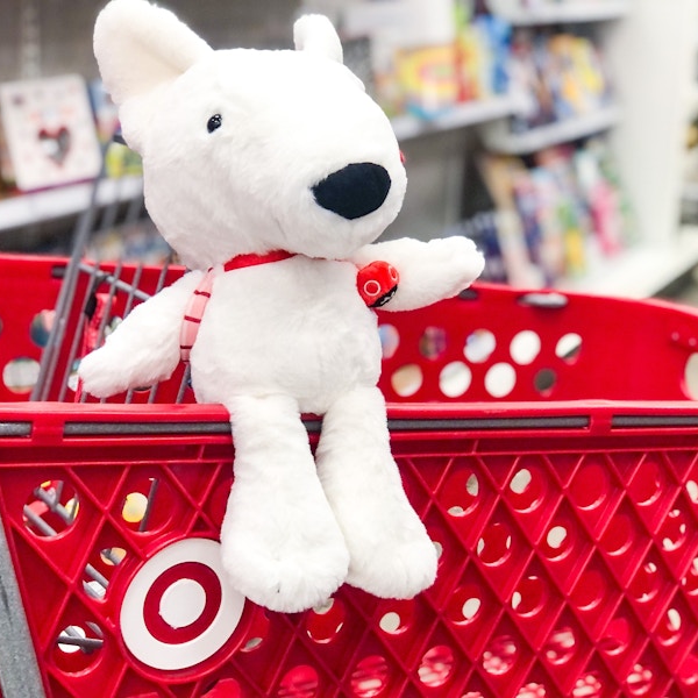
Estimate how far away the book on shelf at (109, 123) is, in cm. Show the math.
Opposite edges: (99, 78), (120, 178)
Real size ≈ 20.6 cm
Apparent size = sqrt((120 - 99)^2 + (178 - 78)^2) = 102 px
Focal length ≈ 960 px
Distance from the camera = focal length * real size / apparent size = 960 * 20.6 / 102 = 193.9 cm
